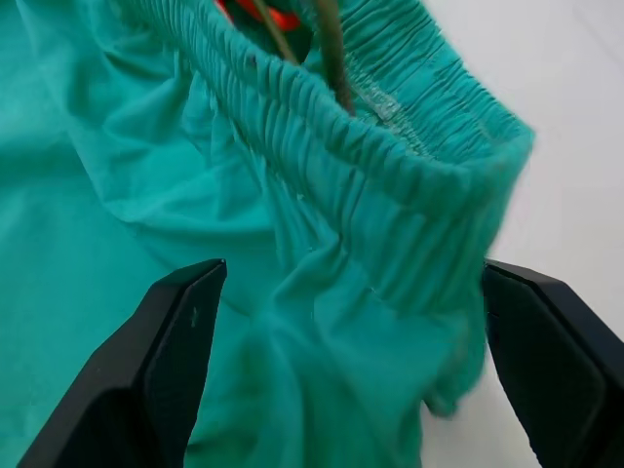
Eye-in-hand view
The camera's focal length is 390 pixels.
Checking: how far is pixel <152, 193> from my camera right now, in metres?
0.137 metres
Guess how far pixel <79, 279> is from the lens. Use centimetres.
13.2 centimetres
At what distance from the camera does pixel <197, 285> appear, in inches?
3.2 inches
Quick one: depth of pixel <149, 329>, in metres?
0.065 metres
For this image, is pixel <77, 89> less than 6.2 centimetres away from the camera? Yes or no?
no
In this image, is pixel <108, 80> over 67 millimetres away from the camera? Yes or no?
yes
